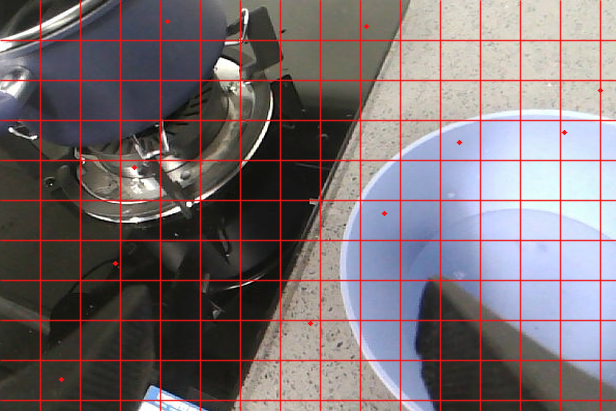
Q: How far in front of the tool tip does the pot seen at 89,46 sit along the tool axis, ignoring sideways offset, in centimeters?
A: 17.1 cm
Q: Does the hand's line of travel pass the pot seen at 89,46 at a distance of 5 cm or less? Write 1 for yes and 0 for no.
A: 0
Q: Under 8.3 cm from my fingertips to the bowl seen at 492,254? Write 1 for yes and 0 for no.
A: 0
